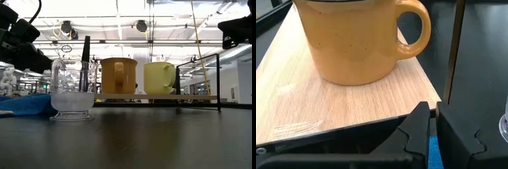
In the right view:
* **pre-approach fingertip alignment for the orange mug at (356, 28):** left: 6.2 cm, up: 3.0 cm
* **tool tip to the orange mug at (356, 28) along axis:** 9.9 cm
